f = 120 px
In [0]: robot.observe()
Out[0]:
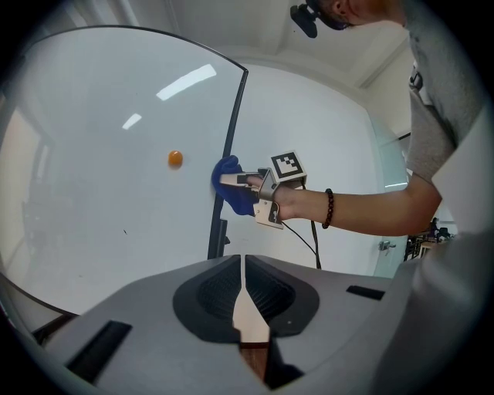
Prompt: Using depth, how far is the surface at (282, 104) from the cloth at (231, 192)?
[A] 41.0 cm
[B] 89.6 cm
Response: B

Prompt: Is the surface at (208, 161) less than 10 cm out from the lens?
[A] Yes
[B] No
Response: B

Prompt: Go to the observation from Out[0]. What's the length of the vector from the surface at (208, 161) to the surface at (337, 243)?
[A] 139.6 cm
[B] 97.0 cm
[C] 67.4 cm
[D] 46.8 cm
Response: B

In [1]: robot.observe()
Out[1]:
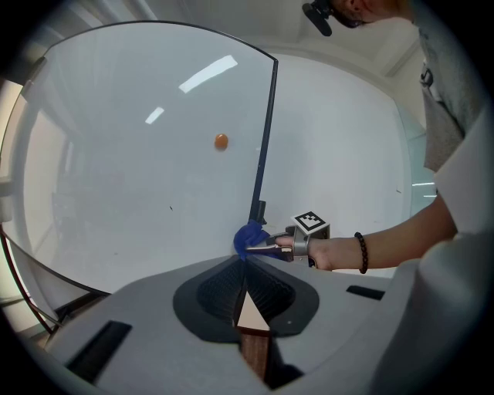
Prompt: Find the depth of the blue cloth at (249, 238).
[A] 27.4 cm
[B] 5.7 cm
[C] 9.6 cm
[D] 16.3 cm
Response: A

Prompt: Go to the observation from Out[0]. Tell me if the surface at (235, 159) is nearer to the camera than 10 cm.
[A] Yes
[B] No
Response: B

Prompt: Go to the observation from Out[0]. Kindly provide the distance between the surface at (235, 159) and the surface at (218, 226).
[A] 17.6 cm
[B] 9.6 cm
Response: A

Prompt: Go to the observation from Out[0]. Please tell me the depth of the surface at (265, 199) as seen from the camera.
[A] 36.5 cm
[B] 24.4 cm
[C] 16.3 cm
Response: B

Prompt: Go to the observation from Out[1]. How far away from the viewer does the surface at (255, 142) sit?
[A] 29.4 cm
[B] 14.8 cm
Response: A

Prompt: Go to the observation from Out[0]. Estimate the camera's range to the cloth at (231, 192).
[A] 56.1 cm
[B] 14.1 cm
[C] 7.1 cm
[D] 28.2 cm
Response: D

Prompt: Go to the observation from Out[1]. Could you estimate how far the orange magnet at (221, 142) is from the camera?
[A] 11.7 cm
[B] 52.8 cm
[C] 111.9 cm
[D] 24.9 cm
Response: D

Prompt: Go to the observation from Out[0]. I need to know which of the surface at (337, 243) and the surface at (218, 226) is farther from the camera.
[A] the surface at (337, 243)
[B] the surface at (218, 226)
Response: A

